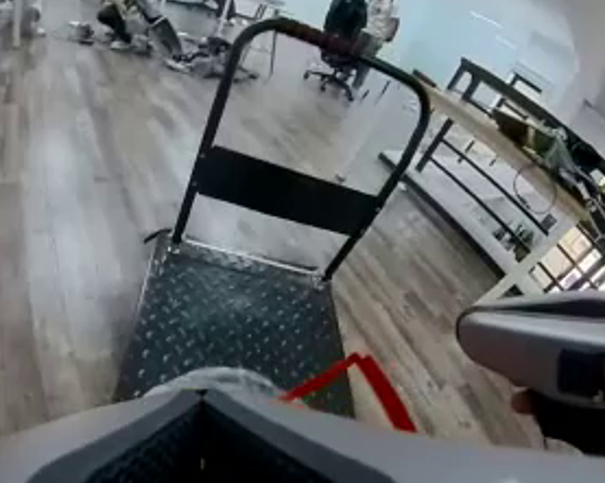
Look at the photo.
Is it the case that the surface at column 431, row 355 lies farther from the camera than the surface at column 105, row 66? True or false? Answer: False
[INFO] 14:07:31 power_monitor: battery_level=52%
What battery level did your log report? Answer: 52%
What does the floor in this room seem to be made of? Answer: It seems to be made of wood or wood-look planks.
What's the depth of the cart located at column 234, row 315 in this frame? Answer: About 83.7 cm
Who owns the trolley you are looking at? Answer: I can't tell from the photo who owns the trolley.
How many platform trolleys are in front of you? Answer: There is one platform trolley.
What's the length of the vector from the cart located at column 234, row 315 to the surface at column 101, row 175? Answer: About 87.0 cm
